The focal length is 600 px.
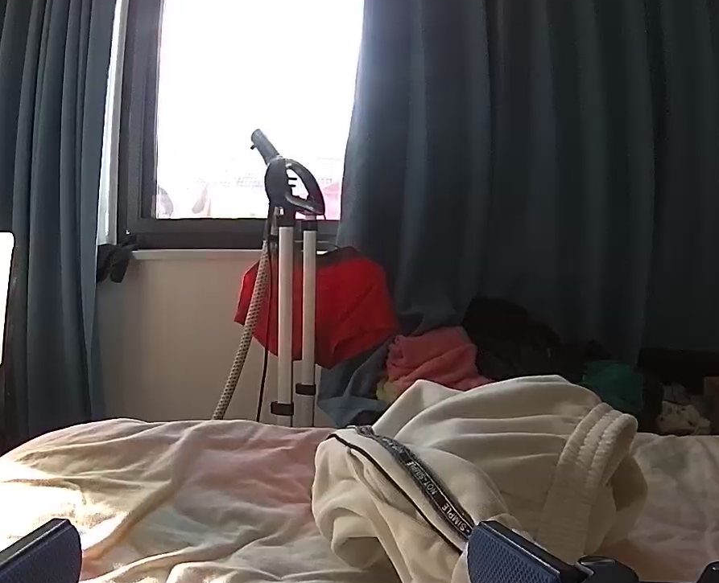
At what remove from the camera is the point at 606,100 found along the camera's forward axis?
5.805 ft

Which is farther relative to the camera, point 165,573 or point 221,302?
point 221,302

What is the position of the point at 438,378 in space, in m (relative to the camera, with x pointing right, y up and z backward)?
(0.203, -0.217, -1.519)

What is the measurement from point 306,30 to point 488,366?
122.6cm

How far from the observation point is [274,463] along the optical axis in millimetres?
636

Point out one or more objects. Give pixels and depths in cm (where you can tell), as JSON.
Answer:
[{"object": "garment steamer", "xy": [295, 304]}, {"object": "pastel bed sheet", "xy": [206, 545], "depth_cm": 44.7}, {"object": "crumpled cream garment", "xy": [472, 465]}]

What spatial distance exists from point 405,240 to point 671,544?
4.285ft

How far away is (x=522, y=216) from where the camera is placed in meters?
1.81

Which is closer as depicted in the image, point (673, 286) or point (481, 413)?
point (481, 413)

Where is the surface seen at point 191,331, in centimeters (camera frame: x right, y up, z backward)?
(-52.6, -12.1, -183.6)

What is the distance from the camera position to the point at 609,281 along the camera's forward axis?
5.943ft

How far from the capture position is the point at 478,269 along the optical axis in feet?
5.88

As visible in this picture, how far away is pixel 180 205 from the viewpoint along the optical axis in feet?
6.39

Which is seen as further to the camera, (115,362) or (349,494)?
(115,362)

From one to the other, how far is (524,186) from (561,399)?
1401 mm

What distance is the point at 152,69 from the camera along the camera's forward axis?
1.91m

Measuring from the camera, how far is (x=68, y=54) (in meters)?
1.70

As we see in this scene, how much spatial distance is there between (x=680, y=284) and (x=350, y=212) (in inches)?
44.00
